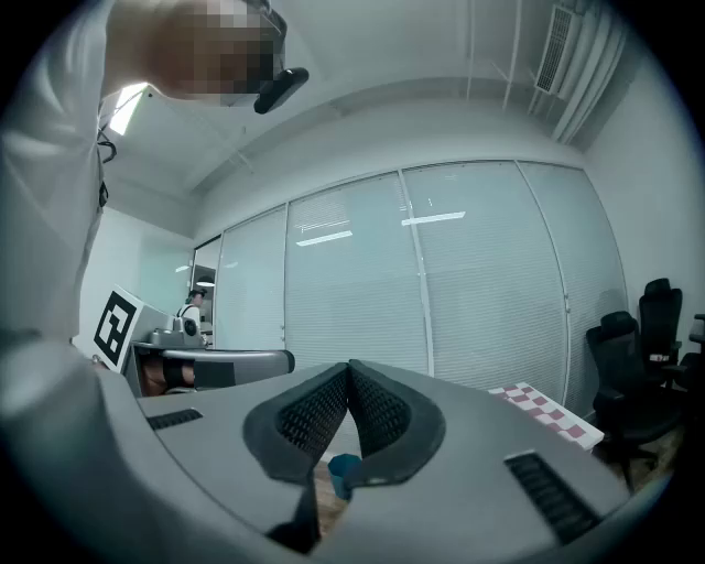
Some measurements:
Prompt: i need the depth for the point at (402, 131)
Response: About 1.23m.

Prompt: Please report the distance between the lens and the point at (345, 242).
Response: About 1.21m.

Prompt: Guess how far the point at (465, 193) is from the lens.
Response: About 0.99m.

